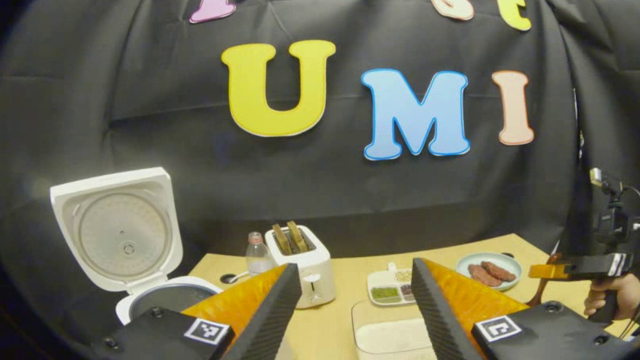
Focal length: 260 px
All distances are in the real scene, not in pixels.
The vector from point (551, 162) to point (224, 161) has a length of 132.5 cm.
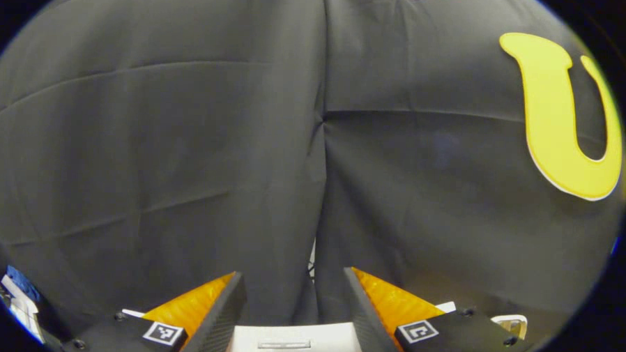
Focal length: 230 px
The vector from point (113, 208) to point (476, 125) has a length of 88.5 cm.
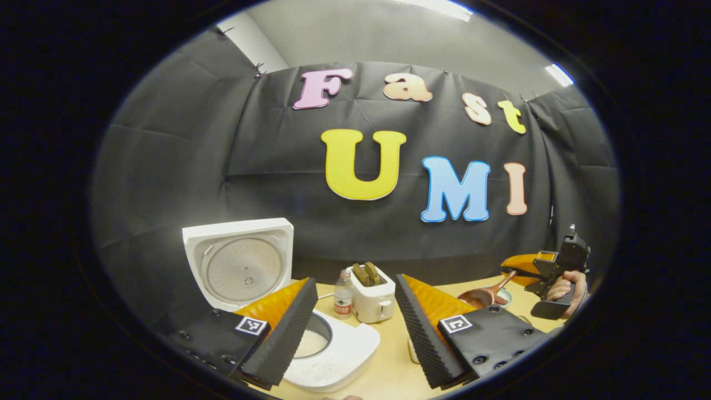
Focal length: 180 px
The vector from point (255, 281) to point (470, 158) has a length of 102.2 cm.
